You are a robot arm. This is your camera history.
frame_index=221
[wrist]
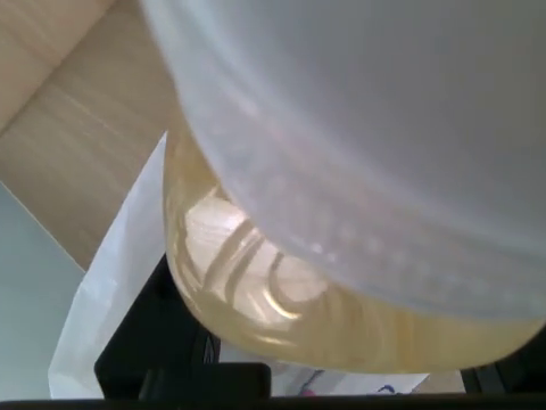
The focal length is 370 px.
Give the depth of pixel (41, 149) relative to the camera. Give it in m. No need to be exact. 0.46 meters
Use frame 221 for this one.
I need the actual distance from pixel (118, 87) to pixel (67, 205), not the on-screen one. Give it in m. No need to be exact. 0.16 meters
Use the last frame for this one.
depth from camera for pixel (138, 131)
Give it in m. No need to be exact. 0.42 meters
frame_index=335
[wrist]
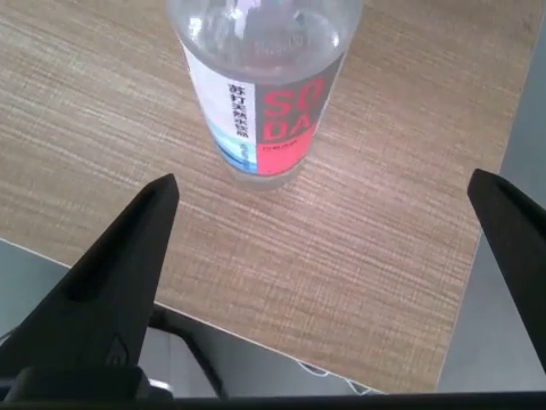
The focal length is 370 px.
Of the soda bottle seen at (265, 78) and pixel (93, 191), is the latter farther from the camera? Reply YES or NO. YES
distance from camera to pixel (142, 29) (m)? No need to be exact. 0.27 meters
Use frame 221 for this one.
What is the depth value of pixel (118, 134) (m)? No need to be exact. 0.42 meters
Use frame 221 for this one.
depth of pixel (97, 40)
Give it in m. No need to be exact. 0.51 meters
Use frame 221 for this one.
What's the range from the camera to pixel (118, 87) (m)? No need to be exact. 0.46 meters
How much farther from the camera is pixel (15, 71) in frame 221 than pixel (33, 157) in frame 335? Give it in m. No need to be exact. 0.23 meters
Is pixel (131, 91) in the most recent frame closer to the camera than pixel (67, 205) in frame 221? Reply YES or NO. YES
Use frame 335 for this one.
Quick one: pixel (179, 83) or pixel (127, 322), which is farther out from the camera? Pixel (179, 83)
